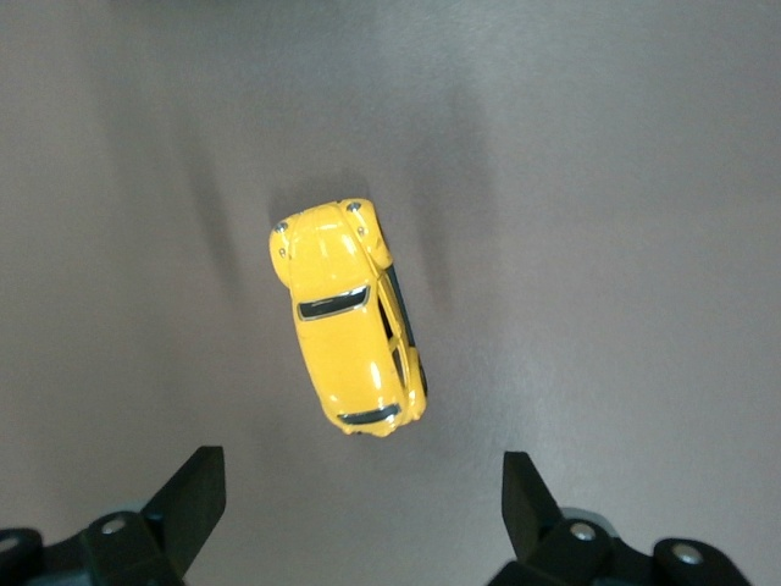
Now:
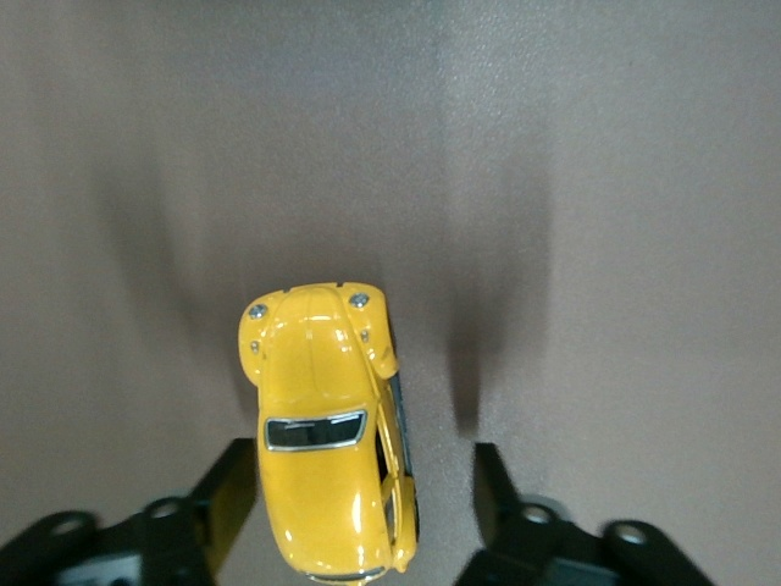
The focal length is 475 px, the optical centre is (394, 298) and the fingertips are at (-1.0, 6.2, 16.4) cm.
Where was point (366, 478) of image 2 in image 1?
[375, 332]
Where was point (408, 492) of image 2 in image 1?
[412, 355]
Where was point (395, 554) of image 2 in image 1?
[408, 396]
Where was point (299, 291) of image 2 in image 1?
[310, 210]
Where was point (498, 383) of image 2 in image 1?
[468, 264]
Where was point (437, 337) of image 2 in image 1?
[418, 236]
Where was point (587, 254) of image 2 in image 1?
[523, 152]
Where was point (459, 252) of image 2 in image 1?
[424, 166]
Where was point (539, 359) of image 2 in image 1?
[498, 241]
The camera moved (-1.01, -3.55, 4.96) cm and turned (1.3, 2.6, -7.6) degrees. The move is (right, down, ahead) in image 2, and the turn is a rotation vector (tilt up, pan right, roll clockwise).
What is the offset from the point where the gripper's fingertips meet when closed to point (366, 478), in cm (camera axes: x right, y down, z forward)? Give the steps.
Same point in image 1: (375, 332)
Lens distortion: small
With the camera's turn undone = (375, 332) rotated by (-1.3, -2.6, 7.6) degrees = (348, 339)
Disparity in y = 339 - 478 = -139 px
Pixels from centre = 339 - 298 = 41 px
Depth = (focal length * move down - pixels from centre * move ahead) / disparity = (475 * (-3.55) - 41 * 4.96) / (-139) = (-1686.25 - 203.36) / (-139) = -1889.61 / (-139) = 13.6 cm
Right of the camera = (x - centre x) * depth / focal length = (366 - 394) * 13.6 / 475 = -0.8 cm
Down from the camera = (y - centre y) * depth / focal length = (478 - 298) * 13.6 / 475 = 5.2 cm
From the fingertips = (right, down, depth) - fingertips = (-0.8, 5.2, 13.6) - (-1.0, 6.2, 16.4) = (0.2, -1.0, -2.8) cm
Is that point where the fingertips would close? maybe
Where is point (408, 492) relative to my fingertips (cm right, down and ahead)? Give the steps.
Same point in image 1: (412, 355)
Lens distortion: small
With the camera's turn undone = (412, 355) rotated by (-1.3, -2.6, 7.6) degrees = (382, 366)
Disparity in y = 366 - 492 = -126 px
Pixels from centre = 366 - 298 = 68 px
Depth = (focal length * move down - pixels from centre * move ahead) / disparity = (475 * (-3.55) - 68 * 4.96) / (-126) = (-1686.25 - 337.28) / (-126) = -2023.53 / (-126) = 16.1 cm
Right of the camera = (x - centre x) * depth / focal length = (408 - 394) * 16.1 / 475 = 0.5 cm
Down from the camera = (y - centre y) * depth / focal length = (492 - 298) * 16.1 / 475 = 6.6 cm
From the fingertips = (right, down, depth) - fingertips = (0.5, 6.6, 16.1) - (-1.0, 6.2, 16.4) = (1.5, 0.4, -0.3) cm
Is that point where the fingertips would close? yes
